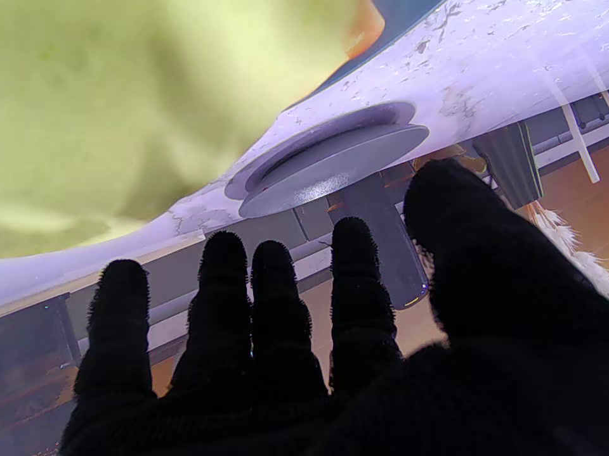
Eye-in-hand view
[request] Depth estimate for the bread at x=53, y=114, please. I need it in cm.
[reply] That's 7 centimeters.
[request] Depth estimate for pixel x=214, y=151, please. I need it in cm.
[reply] That's 12 centimeters.
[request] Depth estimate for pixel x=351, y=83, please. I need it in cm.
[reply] That's 19 centimeters.
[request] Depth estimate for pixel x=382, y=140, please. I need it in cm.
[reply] That's 27 centimeters.
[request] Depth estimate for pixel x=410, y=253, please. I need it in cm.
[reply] That's 59 centimeters.
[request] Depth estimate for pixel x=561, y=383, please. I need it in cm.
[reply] That's 5 centimeters.
